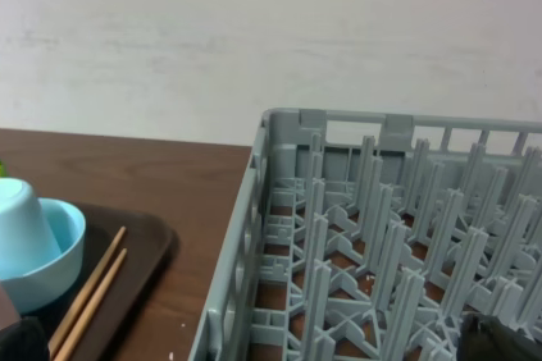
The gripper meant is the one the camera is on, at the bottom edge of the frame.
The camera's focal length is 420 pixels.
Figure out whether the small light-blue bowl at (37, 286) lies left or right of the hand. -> Left
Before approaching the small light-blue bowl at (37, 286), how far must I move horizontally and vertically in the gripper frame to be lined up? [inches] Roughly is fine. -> Left 6 inches, down 4 inches
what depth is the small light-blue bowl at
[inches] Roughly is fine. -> 12 inches
